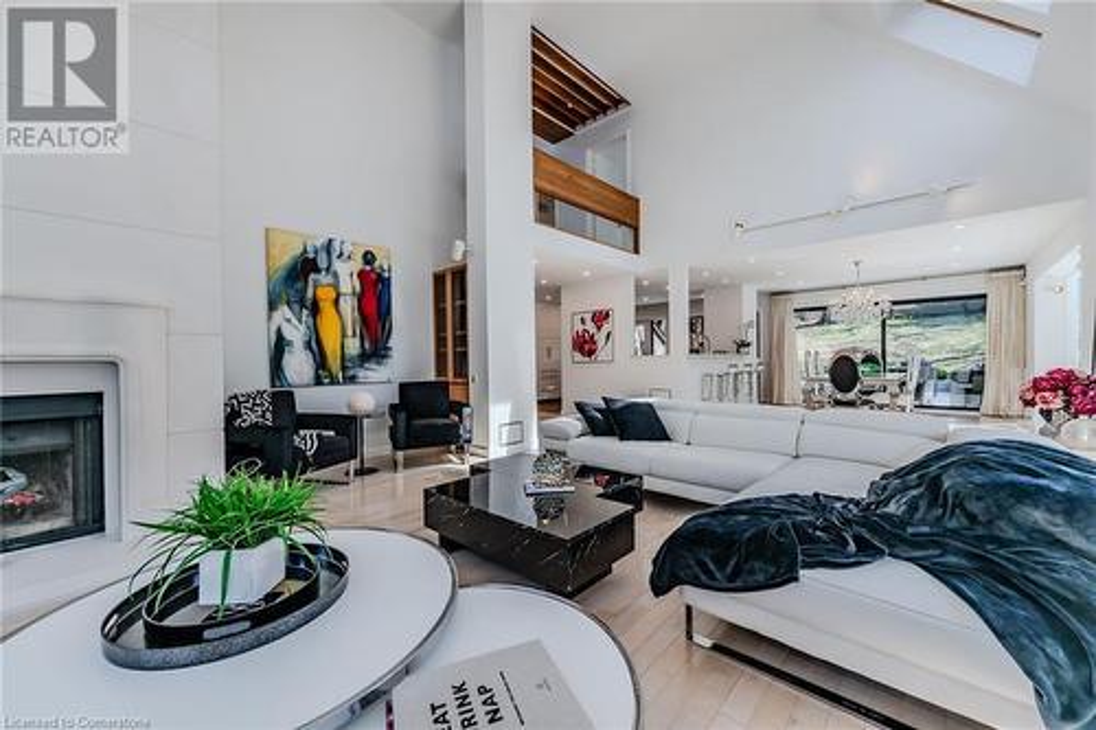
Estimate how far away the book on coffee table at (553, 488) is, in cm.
237.9
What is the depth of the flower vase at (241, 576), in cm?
103.8
